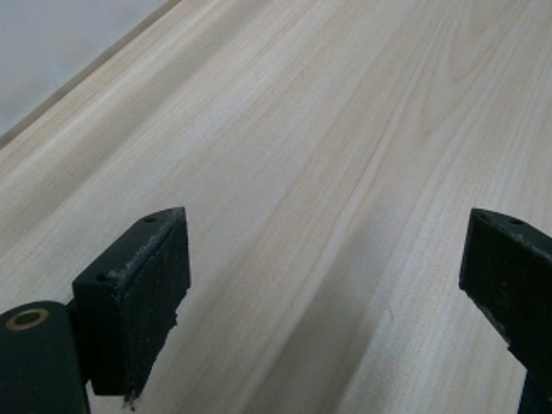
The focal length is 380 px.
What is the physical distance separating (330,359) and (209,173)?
0.259 ft

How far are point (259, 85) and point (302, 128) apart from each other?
27 mm

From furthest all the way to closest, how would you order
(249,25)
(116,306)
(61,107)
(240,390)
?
(249,25) → (61,107) → (240,390) → (116,306)

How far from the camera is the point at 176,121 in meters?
0.149

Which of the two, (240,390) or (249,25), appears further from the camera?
(249,25)

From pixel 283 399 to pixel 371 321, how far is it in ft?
0.129

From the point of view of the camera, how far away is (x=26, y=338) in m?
0.059

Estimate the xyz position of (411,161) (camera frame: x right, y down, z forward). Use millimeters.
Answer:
(58, -20, 159)

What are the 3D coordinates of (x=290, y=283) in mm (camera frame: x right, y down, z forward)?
(5, 27, 131)

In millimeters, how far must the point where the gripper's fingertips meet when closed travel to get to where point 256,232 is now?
32

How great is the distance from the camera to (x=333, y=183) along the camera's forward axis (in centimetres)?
14.9

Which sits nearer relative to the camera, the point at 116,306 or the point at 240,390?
the point at 116,306

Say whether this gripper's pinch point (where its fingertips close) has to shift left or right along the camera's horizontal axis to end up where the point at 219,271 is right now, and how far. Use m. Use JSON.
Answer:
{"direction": "left", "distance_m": 0.034}

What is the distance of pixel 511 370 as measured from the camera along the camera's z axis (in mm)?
130

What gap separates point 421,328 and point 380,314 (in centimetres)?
1.6

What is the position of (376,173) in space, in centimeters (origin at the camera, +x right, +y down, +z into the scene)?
(4.2, -1.4, 15.4)

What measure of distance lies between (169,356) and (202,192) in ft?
0.186

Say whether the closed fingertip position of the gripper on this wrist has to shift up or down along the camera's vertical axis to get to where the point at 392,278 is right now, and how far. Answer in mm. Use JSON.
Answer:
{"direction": "down", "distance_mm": 19}

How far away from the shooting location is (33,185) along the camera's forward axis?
0.132 metres

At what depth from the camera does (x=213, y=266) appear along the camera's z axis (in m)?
0.130

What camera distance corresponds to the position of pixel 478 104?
0.580 ft

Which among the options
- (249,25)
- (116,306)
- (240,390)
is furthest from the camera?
(249,25)

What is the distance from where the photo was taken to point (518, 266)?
75mm

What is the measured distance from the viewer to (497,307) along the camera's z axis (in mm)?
82

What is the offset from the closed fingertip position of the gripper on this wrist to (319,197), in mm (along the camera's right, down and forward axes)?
(2, -11, 33)

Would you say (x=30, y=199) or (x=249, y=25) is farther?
(x=249, y=25)

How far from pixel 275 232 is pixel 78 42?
0.096 metres
